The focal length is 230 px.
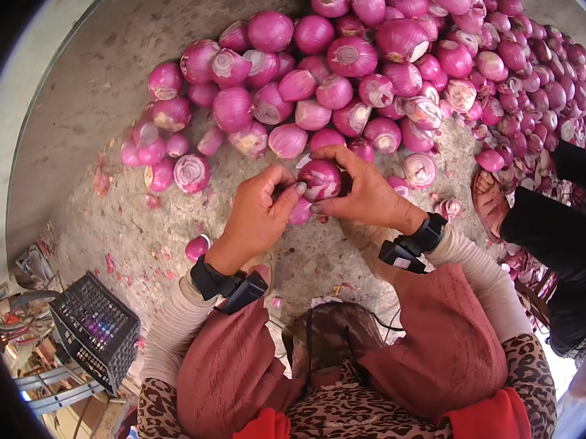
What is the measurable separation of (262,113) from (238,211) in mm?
238

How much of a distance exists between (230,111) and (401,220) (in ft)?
1.01

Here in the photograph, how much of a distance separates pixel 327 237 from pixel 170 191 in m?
0.41

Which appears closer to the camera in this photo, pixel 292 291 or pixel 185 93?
pixel 185 93

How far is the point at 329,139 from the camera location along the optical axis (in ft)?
1.28

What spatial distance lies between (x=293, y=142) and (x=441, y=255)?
328mm

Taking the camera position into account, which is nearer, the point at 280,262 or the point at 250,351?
the point at 250,351

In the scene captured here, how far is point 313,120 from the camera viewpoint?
380 mm

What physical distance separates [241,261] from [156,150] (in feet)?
1.10

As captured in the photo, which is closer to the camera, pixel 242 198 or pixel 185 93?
pixel 242 198

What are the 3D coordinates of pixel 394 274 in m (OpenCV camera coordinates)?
(0.193, 0.108, 0.395)

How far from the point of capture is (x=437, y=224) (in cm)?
24.5

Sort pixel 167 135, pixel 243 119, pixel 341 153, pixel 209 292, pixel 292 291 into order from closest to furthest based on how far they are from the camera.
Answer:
pixel 209 292 → pixel 341 153 → pixel 243 119 → pixel 167 135 → pixel 292 291

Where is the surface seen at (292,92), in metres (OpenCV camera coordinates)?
(-0.006, -0.227, 0.359)

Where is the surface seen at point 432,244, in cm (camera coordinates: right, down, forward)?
(17.9, 3.4, 25.1)

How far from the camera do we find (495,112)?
334 millimetres

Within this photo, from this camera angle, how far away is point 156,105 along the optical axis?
1.194ft

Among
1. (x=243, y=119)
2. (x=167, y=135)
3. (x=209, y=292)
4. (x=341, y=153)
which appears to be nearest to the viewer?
(x=209, y=292)

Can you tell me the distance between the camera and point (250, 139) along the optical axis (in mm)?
413

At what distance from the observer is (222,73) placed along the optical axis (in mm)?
288

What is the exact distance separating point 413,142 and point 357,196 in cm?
24.6

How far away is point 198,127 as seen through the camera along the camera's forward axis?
460 millimetres

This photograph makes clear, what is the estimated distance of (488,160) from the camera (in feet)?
1.29
